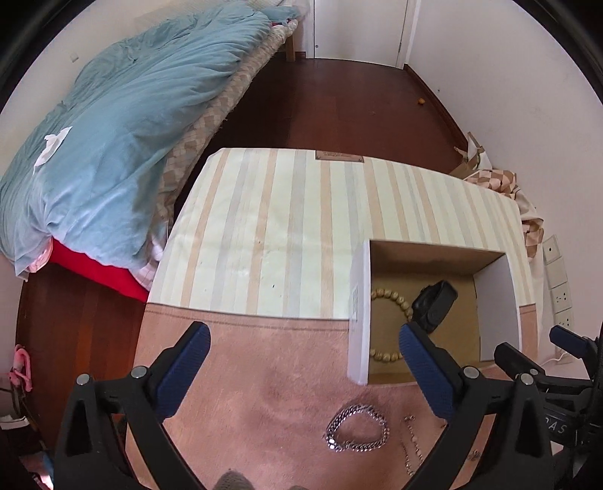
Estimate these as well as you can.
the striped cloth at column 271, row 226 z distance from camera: 0.282 meters
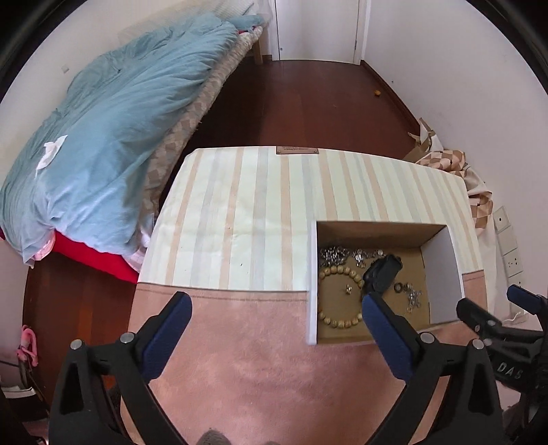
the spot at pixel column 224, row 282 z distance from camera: 0.259 meters
